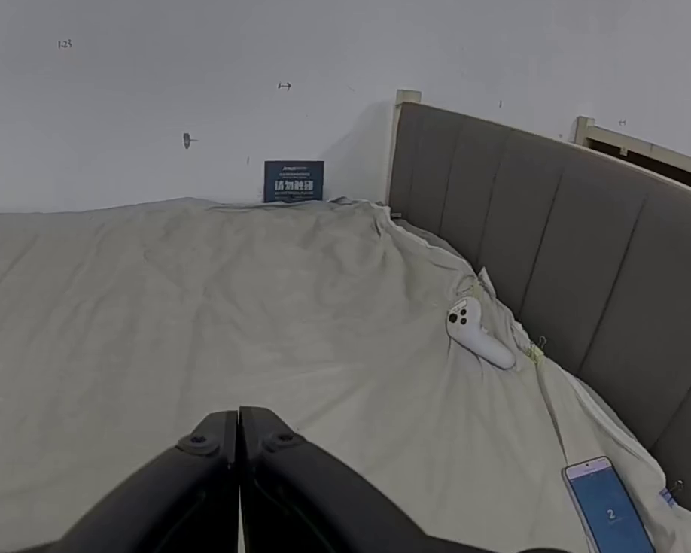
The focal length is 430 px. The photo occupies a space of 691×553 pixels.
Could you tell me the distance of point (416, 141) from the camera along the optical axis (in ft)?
3.444

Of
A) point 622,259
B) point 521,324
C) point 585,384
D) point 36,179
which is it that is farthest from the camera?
point 36,179

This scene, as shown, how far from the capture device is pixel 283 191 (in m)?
1.238

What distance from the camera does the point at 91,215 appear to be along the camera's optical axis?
3.182 ft

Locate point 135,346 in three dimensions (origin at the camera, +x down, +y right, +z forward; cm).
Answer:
(10.5, -29.0, 54.7)

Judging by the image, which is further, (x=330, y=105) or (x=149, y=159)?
(x=330, y=105)

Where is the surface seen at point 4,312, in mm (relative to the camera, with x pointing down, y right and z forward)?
(76, -545, 541)

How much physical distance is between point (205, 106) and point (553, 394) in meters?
1.043

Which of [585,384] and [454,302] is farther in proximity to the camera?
[454,302]

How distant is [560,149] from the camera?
0.609 m

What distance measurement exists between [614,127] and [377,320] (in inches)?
61.72

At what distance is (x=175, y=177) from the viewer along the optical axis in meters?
1.114

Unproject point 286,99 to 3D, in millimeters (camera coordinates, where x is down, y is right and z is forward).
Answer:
(-493, -153, 1120)

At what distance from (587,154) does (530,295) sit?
236 mm

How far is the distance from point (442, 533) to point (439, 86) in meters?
1.220

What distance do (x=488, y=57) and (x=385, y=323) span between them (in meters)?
1.052

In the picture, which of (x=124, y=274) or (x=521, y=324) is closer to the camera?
(x=521, y=324)

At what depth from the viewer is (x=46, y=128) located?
919 mm

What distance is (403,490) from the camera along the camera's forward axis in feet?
1.378

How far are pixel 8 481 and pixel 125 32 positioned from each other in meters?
1.065

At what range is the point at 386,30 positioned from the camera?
111.6 centimetres

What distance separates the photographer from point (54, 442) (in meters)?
0.377

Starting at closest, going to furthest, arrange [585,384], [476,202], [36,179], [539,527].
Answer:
[539,527], [585,384], [476,202], [36,179]
